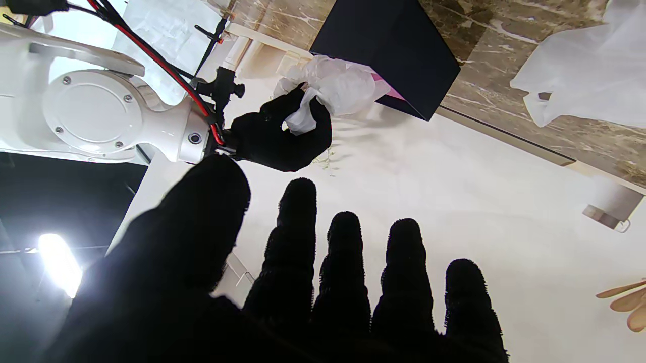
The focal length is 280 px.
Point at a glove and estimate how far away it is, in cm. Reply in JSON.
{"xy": [285, 152], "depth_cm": 33.7}
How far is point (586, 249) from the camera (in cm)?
44.4
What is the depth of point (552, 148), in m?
0.42
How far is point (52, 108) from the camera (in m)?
0.24
